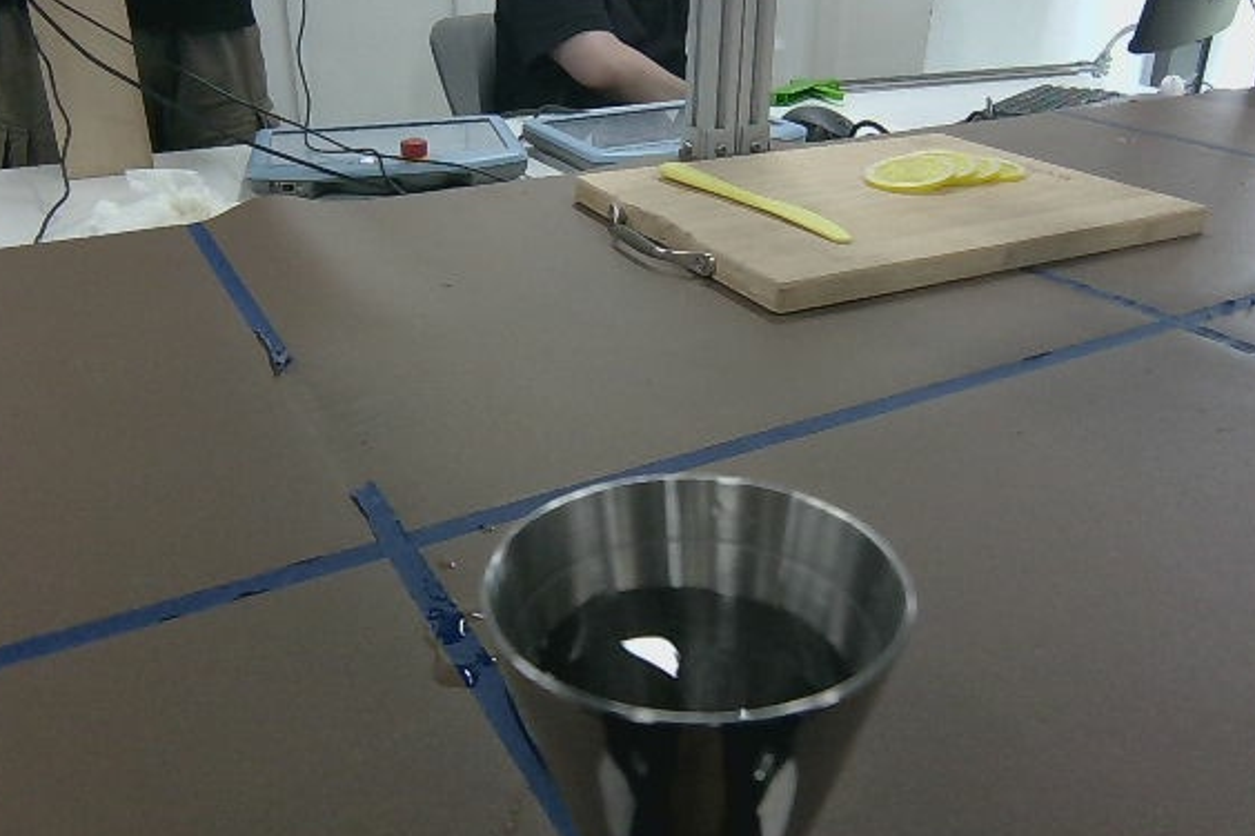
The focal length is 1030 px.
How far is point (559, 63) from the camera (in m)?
1.714
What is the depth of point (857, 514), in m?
0.357
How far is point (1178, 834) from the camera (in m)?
0.236
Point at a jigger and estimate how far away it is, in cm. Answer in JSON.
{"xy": [699, 628], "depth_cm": 20.1}
